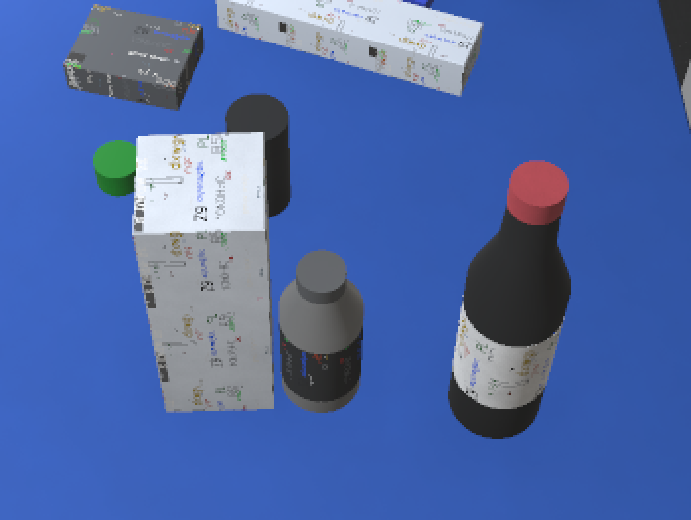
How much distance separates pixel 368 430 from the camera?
900 mm

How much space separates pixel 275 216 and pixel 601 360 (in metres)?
0.250

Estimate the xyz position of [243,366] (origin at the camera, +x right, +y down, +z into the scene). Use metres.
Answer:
(-0.063, 0.066, 0.860)

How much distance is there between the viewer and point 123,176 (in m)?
0.987

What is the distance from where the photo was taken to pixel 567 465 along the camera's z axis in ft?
2.916

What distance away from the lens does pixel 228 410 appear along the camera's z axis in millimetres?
905

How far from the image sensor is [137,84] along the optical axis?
3.397 feet

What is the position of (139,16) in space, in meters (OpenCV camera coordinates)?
(-0.161, -0.189, 1.068)

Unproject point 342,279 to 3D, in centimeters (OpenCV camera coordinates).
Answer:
(-0.2, 1.2, 81.3)

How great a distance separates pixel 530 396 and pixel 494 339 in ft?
0.247

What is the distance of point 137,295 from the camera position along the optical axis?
0.956m

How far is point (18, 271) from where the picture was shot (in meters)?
0.965

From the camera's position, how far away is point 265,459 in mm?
887

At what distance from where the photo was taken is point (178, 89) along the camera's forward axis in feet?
3.408
